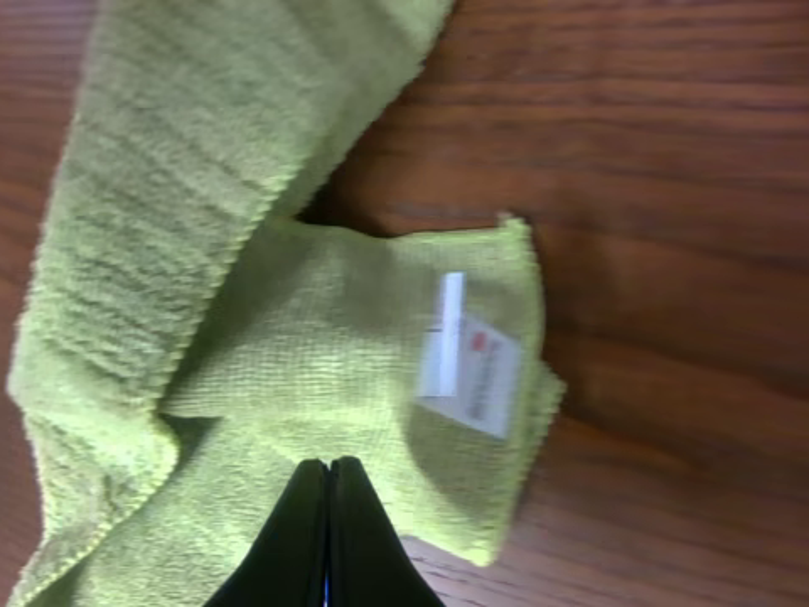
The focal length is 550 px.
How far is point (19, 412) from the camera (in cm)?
19.7
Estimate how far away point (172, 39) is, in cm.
11.0
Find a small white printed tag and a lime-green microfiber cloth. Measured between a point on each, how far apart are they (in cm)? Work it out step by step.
Small white printed tag: at (476, 405), depth ≈ 11.9 cm
Lime-green microfiber cloth: at (225, 321), depth ≈ 12.5 cm
Offset across the image ≈ 5.9 cm
Depth offset = 12.5 − 11.9 = 0.6 cm
Distance = √(offset across the image² + depth offset²) = √(5.9² + 0.6²) = 5.9 cm
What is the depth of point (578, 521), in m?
0.125
